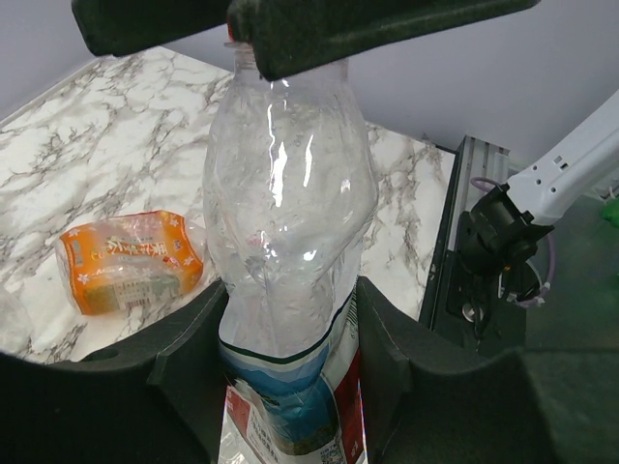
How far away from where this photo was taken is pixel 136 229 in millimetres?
467

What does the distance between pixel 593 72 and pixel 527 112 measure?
108 millimetres

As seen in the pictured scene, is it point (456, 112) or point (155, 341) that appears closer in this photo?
point (155, 341)

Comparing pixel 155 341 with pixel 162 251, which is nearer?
pixel 155 341

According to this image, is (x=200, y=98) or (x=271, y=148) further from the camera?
(x=200, y=98)

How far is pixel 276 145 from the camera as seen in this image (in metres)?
0.084

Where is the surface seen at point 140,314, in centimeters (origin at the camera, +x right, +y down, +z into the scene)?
(-21.0, 9.5, 46.0)

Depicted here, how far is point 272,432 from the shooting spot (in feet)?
0.355

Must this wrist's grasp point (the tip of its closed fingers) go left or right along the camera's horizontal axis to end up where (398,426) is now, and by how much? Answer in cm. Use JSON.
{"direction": "right", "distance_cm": 2.2}

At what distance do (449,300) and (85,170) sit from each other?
1.885 feet

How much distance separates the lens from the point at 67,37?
0.679m

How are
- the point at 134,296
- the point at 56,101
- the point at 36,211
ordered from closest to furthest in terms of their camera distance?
1. the point at 134,296
2. the point at 36,211
3. the point at 56,101

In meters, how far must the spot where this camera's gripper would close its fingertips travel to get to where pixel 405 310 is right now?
0.405

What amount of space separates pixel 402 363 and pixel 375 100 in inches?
30.43

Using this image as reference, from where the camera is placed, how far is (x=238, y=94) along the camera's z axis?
0.088 meters

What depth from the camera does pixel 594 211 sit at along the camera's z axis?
697 mm

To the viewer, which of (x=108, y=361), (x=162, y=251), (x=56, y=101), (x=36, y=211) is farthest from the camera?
(x=56, y=101)

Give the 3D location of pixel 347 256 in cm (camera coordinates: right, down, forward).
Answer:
(0.9, 0.5, 9.6)

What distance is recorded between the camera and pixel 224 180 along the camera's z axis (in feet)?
0.288

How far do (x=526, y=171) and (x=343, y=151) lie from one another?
439mm

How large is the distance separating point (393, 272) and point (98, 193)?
44.8 centimetres

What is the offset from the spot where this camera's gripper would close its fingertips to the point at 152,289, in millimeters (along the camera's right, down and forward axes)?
(-178, 42, 285)

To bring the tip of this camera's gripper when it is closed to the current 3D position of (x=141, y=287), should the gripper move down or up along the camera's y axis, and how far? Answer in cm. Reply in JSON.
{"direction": "down", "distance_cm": 3.9}

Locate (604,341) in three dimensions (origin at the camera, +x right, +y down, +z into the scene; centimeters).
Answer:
(41.9, 15.1, 53.8)

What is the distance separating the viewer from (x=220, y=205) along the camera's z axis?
8.9 cm

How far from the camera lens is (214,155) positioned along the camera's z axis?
0.299ft

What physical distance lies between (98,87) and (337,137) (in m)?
0.765
